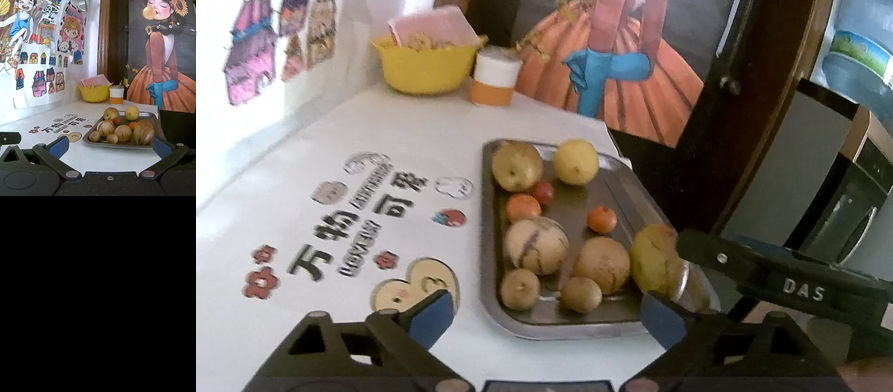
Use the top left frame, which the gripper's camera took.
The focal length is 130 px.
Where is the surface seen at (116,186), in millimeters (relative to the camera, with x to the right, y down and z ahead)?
(7, 38, 45)

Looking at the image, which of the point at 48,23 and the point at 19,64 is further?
the point at 48,23

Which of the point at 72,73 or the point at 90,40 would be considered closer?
the point at 72,73

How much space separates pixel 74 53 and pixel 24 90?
40.2 cm

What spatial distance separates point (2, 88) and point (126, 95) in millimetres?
913

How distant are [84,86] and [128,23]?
0.702 meters

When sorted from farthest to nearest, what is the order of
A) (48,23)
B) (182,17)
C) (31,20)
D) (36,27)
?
(182,17) → (48,23) → (36,27) → (31,20)

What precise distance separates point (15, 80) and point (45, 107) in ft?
0.686

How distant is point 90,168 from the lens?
0.214m

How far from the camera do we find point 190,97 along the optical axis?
83.3 centimetres

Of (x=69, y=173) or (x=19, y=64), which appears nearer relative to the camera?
(x=69, y=173)

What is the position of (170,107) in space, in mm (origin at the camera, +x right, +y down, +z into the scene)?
(579, 72, 920)

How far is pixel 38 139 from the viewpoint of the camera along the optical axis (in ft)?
1.029

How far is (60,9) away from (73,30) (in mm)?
171

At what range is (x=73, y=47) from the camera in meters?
0.728

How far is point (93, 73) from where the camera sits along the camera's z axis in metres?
0.924

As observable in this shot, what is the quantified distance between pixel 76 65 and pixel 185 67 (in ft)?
2.685

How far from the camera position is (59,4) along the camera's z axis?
538 mm

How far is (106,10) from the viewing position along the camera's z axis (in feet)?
2.644

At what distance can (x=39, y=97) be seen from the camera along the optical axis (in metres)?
0.528

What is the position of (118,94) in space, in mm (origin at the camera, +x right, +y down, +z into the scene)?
(114, -20, 714)

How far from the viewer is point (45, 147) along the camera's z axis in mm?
89

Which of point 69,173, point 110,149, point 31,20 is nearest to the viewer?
point 69,173
